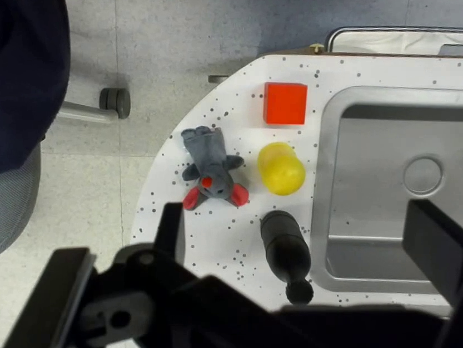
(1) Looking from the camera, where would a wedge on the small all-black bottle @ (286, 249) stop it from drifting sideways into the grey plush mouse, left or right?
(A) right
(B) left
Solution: B
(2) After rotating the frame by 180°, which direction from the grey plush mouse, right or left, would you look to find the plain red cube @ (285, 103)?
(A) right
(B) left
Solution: B
